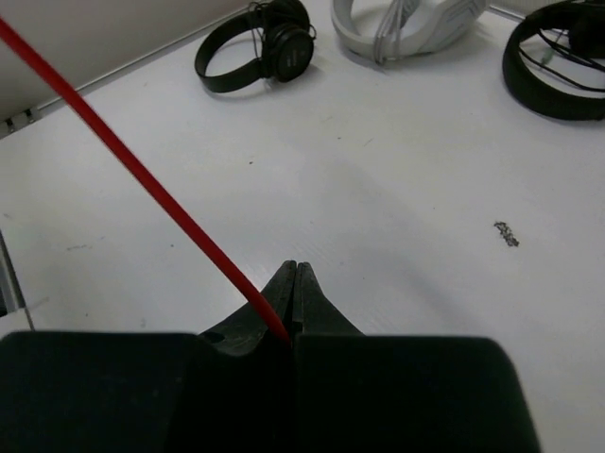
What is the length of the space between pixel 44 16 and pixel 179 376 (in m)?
0.703

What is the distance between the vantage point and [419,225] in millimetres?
352

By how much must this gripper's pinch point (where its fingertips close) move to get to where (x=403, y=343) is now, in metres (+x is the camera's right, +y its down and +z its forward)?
(0.014, -0.008, -0.116)

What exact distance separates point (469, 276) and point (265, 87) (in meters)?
0.357

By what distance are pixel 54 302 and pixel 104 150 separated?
0.207 metres

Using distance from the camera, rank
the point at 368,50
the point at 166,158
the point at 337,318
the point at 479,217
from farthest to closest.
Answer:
the point at 368,50 → the point at 166,158 → the point at 479,217 → the point at 337,318

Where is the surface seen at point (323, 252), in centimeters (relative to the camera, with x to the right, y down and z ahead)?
(1.2, 2.7, 34.8)

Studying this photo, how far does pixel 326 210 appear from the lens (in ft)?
1.229

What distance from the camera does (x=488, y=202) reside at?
0.358 metres

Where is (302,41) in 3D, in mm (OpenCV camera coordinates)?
(-11, -233, 470)

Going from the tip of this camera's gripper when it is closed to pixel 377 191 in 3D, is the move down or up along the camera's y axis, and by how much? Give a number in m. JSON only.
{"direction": "up", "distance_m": 0.053}

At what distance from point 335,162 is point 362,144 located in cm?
4.0

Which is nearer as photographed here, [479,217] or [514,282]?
[514,282]

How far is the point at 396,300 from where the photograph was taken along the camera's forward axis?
0.313 meters

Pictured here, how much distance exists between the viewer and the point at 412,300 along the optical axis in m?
0.312

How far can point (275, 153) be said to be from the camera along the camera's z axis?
0.429 metres

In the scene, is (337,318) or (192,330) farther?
(192,330)

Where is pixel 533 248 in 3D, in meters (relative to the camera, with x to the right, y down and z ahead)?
(0.197, 0.022, 0.325)

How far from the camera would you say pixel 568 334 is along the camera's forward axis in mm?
281

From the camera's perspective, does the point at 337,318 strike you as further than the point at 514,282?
No

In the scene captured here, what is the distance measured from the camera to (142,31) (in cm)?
62.1

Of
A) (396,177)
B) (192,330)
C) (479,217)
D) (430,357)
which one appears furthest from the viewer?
(396,177)

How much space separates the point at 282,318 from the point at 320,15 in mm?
622

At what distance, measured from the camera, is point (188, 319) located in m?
0.326

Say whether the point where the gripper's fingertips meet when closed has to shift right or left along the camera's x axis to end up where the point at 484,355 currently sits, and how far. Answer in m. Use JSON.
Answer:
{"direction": "right", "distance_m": 0.021}

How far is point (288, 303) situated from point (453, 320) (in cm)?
24.0

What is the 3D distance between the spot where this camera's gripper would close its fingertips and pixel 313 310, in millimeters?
56
